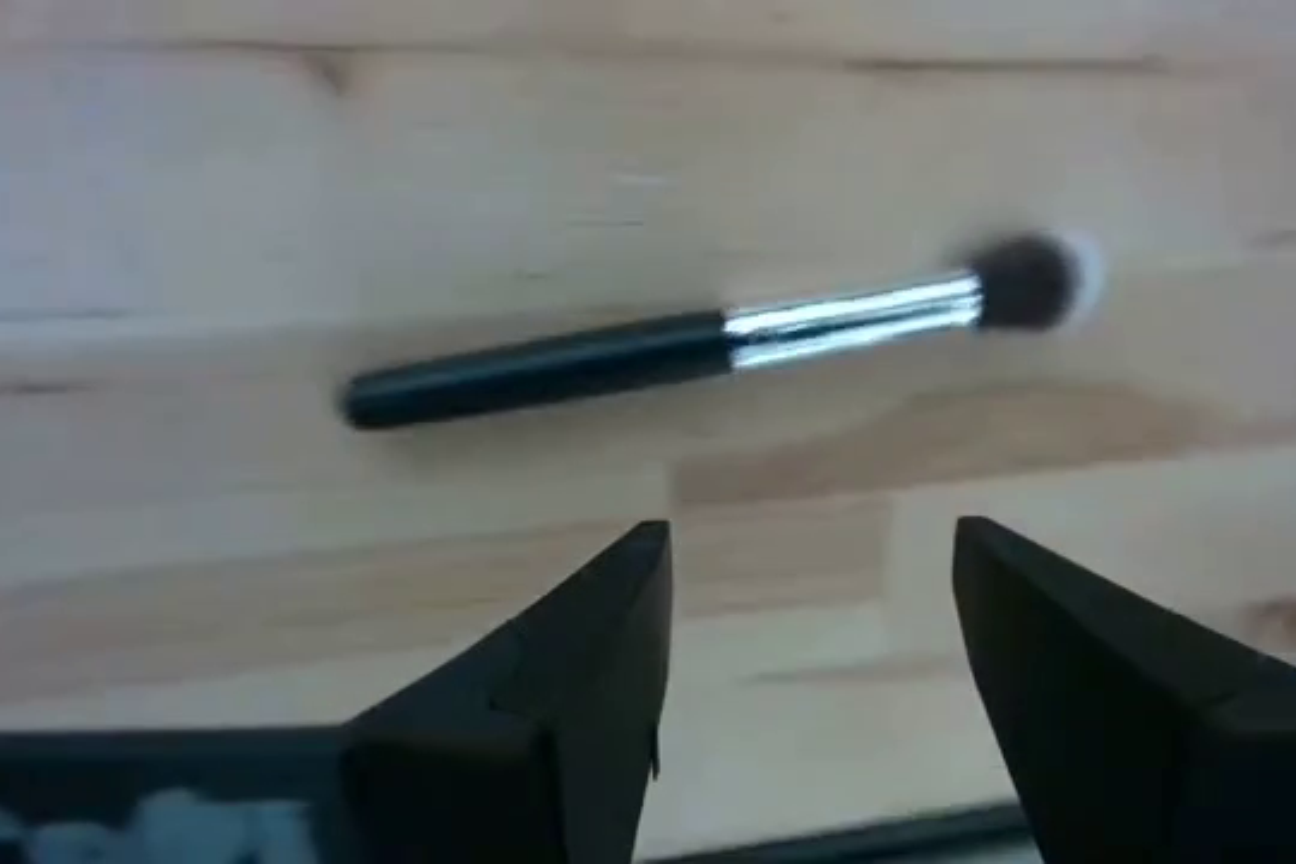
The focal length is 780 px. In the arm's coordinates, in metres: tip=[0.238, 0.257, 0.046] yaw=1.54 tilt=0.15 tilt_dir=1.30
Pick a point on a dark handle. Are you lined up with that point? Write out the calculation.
Dark handle: at (654, 351)
Spot straight below the gripper: (766, 414)
Error right in the image ≈ -0.022 m
Error up in the image ≈ 0.015 m
Image right, in the arm's axes = (cos(yaw), sin(yaw)) = (cos(1.54), sin(1.54)) = (0.031, 1.000)
Image up, in the arm's axes = (-sin(yaw), cos(yaw)) = (-1.000, 0.031)
Move = error right × image right + error up × image up = -0.022 × (0.031, 1.000) + 0.015 × (-1.000, 0.031) = (-0.016, -0.022) m
Target = tip + move = (0.238, 0.257) + (-0.016, -0.022) = (0.222, 0.235) m
Distance to move = √((-0.016)² + (-0.022)²) = 0.027 m
Lined up (within 0.02 m)? 0.027 ≥ 0.02, so no
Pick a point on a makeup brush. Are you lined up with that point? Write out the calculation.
Makeup brush: at (1028, 286)
Spot straight below the gripper: (766, 414)
Error right in the image ≈ 0.053 m
Error up in the image ≈ 0.024 m
Image right, in the arm's axes = (cos(yaw), sin(yaw)) = (cos(1.54), sin(1.54)) = (0.031, 1.000)
Image up, in the arm's axes = (-sin(yaw), cos(yaw)) = (-1.000, 0.031)
Move = error right × image right + error up × image up = 0.053 × (0.031, 1.000) + 0.024 × (-1.000, 0.031) = (-0.022, 0.054) m
Target = tip + move = (0.238, 0.257) + (-0.022, 0.054) = (0.216, 0.311) m
Distance to move = √((-0.022)² + 0.054²) = 0.058 m
Lined up (within 0.02 m)? 0.058 ≥ 0.02, so no
